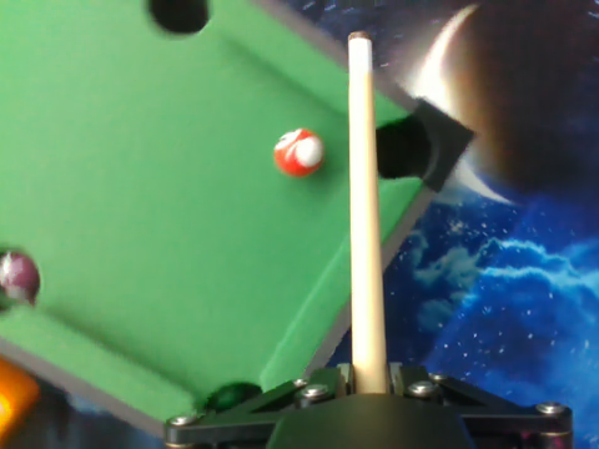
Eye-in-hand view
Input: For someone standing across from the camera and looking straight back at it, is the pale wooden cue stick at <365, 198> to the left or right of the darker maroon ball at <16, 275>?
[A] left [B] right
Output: A
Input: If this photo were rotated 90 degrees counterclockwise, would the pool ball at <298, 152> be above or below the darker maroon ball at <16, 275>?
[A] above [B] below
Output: A
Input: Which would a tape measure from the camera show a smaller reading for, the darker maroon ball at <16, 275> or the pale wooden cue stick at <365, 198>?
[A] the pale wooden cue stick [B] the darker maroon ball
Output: A
